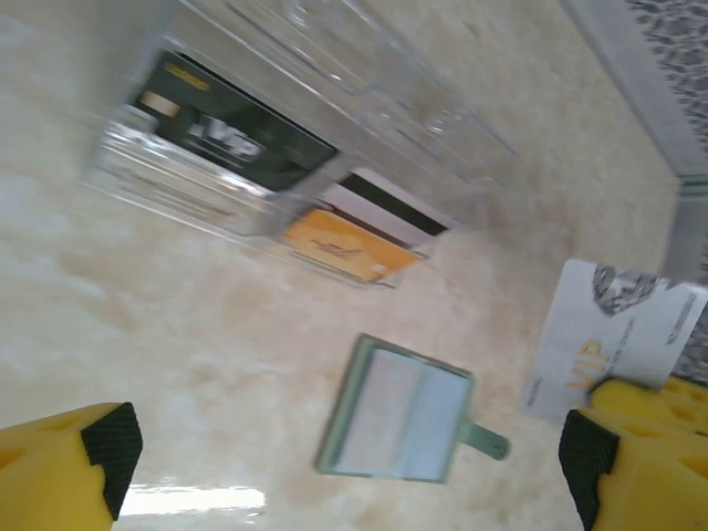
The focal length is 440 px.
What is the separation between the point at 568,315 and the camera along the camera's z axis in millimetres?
192

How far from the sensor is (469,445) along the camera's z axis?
1.391ft

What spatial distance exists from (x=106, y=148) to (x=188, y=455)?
17.8cm

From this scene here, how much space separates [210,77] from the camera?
0.174 meters

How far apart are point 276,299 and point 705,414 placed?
22.6 cm

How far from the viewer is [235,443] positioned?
276 mm

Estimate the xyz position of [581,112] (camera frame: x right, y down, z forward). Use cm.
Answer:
(27.7, -18.5, 50.9)

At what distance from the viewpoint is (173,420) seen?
0.251 m

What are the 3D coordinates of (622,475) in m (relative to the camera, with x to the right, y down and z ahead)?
(0.048, 0.036, 0.075)

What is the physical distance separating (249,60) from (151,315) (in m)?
0.159

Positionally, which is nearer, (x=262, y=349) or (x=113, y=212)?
(x=113, y=212)

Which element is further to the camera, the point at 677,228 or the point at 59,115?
the point at 677,228

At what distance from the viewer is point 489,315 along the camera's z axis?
1.423 ft

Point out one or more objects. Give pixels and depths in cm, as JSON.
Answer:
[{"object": "black card", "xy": [233, 137], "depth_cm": 20.4}, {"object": "whitish card", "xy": [613, 343], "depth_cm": 18.8}, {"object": "orange card", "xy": [349, 243], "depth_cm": 27.5}]

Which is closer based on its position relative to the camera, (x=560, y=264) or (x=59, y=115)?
(x=59, y=115)

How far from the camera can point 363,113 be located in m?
0.313

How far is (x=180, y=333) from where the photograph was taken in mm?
249

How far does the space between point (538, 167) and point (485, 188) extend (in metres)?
0.096
